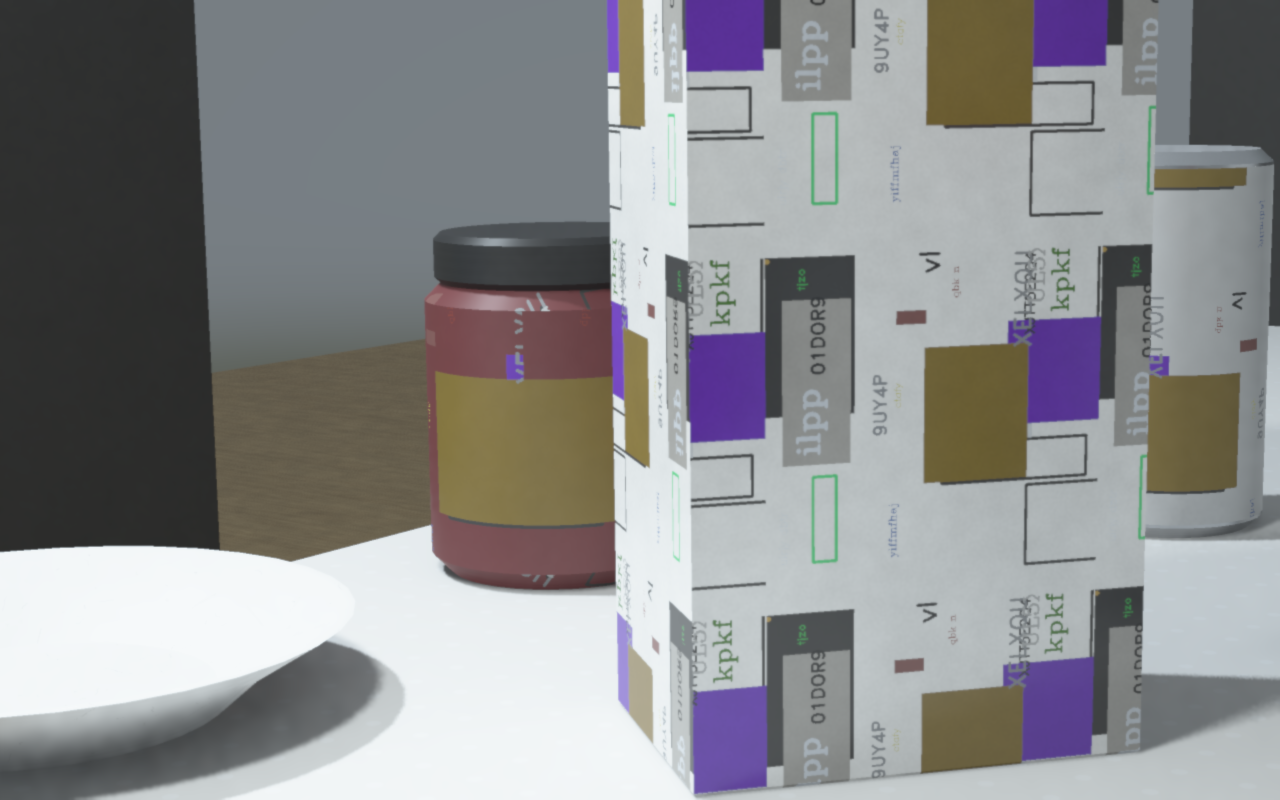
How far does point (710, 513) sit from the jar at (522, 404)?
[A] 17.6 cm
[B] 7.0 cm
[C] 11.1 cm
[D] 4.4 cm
[A]
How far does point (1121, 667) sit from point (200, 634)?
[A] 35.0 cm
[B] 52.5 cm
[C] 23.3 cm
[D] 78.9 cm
[C]
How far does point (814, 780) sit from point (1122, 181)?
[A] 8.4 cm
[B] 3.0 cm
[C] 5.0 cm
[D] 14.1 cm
[D]
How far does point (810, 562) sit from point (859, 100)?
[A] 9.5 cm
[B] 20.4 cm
[A]
